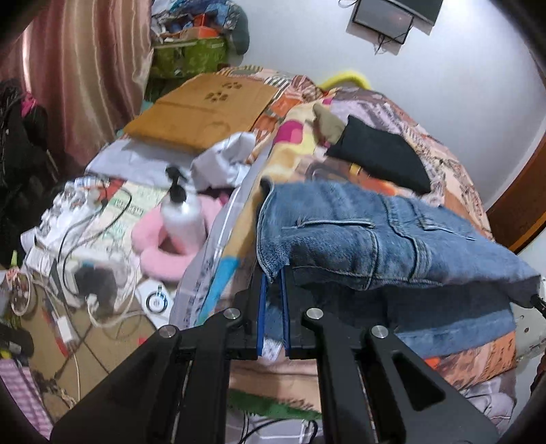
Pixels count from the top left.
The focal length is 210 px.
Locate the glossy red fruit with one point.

I can't spot any glossy red fruit.

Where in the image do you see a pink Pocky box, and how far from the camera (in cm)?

I don't see any pink Pocky box in this image.

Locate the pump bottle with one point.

(180,214)

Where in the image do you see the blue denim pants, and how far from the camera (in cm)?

(369,239), 12 centimeters

